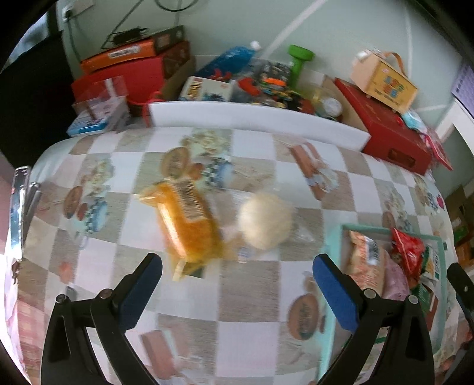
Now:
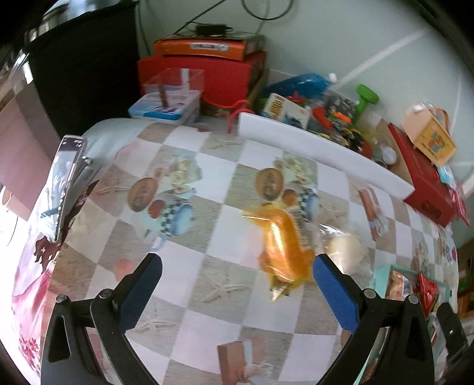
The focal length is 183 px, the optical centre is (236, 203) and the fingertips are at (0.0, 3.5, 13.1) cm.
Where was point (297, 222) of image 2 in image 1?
[181, 193]
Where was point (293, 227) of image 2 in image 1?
[175, 199]
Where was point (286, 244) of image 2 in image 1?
[171, 219]
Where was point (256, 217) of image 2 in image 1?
[144, 197]
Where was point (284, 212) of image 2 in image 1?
[168, 185]
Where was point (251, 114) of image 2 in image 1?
[160, 102]
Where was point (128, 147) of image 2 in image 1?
[62, 164]
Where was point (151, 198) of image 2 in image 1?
[78, 203]
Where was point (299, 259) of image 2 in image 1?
[186, 232]
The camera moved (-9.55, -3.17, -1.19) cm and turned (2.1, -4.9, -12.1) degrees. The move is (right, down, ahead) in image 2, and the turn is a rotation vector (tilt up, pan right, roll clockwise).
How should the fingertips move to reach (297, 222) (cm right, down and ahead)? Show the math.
Match in image 1: (181, 193)
Lens distortion: small
With the camera's turn undone = (181, 193) rotated by (-2.1, 4.9, 12.1) degrees = (200, 190)
Parallax in x = 200 - 297 = -97 px
Pixels from centre = 200 - 236 = -36 px
Depth = (focal length * move right - pixels from centre * move ahead) / parallax = (183 * (-9.55) - (-36) * (-1.19)) / (-97) = (-1747.65 - 42.84) / (-97) = -1790.49 / (-97) = 18.5 cm
Right of the camera ~ 6.5 cm
Down from the camera ~ 2.0 cm
Offset = (right, down, depth) - fingertips = (6.5, 2.0, 18.5) - (0.0, 3.5, 13.1) = (6.5, -1.5, 5.4) cm
Between the fingers? no
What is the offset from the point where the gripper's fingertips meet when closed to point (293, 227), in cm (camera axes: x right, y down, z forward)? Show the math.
Match in image 1: (175, 199)
Lens distortion: small
With the camera's turn undone = (175, 199) rotated by (-2.1, 4.9, 12.1) degrees = (193, 195)
Parallax in x = 193 - 293 = -100 px
Pixels from centre = 193 - 236 = -43 px
Depth = (focal length * move right - pixels from centre * move ahead) / parallax = (183 * (-9.55) - (-43) * (-1.19)) / (-100) = (-1747.65 - 51.17) / (-100) = -1798.82 / (-100) = 18.0 cm
Right of the camera ~ 5.9 cm
Down from the camera ~ 2.4 cm
Offset = (right, down, depth) - fingertips = (5.9, 2.4, 18.0) - (0.0, 3.5, 13.1) = (5.9, -1.1, 4.9) cm
Between the fingers? no
